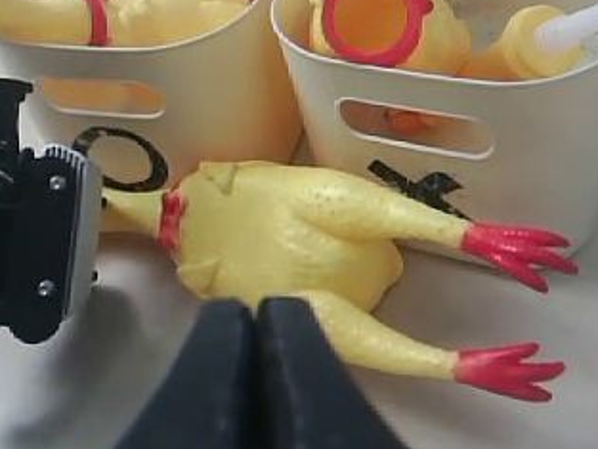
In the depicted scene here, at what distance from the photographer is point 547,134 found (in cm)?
43.8

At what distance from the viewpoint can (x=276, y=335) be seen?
0.11m

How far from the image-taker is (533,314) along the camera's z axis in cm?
50.7

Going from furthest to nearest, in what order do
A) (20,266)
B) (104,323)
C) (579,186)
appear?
(104,323), (579,186), (20,266)

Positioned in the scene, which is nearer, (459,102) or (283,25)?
(459,102)

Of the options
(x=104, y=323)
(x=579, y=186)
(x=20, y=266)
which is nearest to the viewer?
(x=20, y=266)

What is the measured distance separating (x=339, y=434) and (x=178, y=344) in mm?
450

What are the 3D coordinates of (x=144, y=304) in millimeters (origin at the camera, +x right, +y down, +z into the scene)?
(-90, 46, 551)

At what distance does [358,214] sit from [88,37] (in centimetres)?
19.0

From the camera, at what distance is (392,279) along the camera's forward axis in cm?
49.5

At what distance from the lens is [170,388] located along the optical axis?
0.09 metres

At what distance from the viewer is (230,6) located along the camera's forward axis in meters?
0.57

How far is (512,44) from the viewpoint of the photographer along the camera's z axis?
0.48 meters

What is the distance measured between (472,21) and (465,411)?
1.012 ft

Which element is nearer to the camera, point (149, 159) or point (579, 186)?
point (579, 186)

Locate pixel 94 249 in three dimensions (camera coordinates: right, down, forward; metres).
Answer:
(-0.098, 0.012, 0.450)

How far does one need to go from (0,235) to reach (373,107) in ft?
0.64

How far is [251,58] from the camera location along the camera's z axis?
0.50 metres

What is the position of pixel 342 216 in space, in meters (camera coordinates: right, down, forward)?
(0.021, -0.004, 0.448)

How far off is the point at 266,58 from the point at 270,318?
41.1cm

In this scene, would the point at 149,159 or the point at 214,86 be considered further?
the point at 149,159

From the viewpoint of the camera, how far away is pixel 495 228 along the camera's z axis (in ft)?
1.39

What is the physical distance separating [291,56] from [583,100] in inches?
5.49
